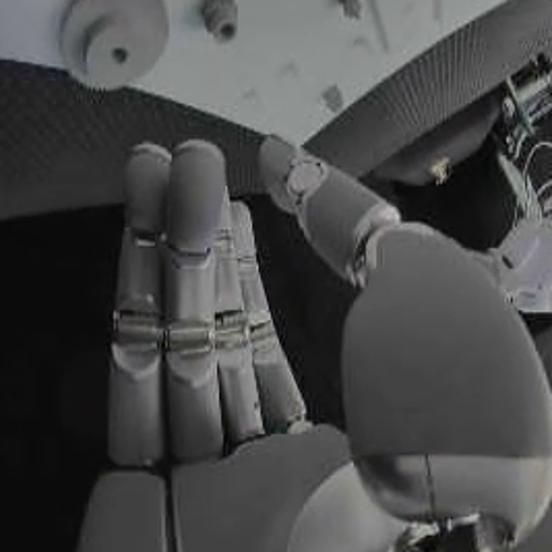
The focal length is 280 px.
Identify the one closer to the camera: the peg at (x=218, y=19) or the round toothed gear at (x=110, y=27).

the round toothed gear

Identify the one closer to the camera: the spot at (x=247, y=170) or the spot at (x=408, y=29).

the spot at (x=408, y=29)

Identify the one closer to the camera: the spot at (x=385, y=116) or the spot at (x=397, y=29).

the spot at (x=397, y=29)

